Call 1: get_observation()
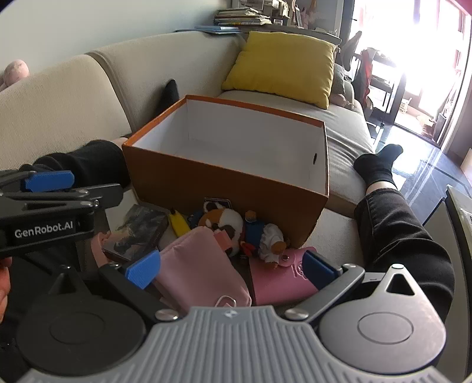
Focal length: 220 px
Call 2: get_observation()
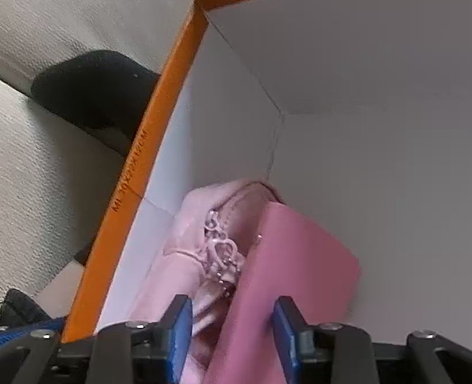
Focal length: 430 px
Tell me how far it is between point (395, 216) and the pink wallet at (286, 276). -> 9.1 cm
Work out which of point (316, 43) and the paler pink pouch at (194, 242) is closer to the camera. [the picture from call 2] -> the paler pink pouch at (194, 242)
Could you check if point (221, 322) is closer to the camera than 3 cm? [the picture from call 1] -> no
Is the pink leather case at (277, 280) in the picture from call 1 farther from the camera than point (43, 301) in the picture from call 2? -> yes
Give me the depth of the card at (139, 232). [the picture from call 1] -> 27.5 cm
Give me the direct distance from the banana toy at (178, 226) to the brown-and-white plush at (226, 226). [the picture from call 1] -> 7.0 cm
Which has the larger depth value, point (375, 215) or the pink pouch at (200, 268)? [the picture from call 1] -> point (375, 215)
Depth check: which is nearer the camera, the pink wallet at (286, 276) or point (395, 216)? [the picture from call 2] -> the pink wallet at (286, 276)
